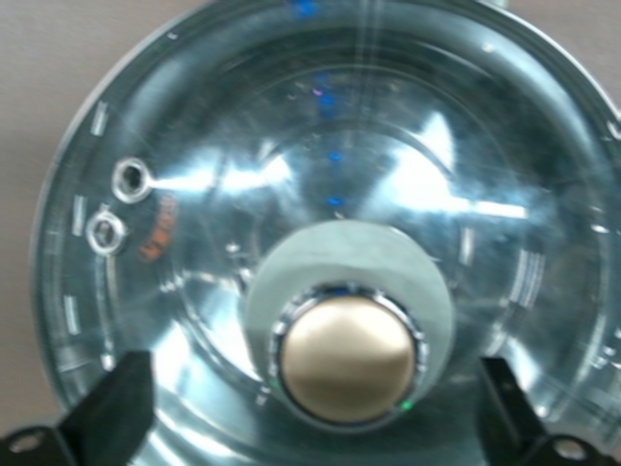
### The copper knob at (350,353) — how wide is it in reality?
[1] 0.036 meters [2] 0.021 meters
[1]

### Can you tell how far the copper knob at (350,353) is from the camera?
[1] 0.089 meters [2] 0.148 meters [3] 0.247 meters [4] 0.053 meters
[2]

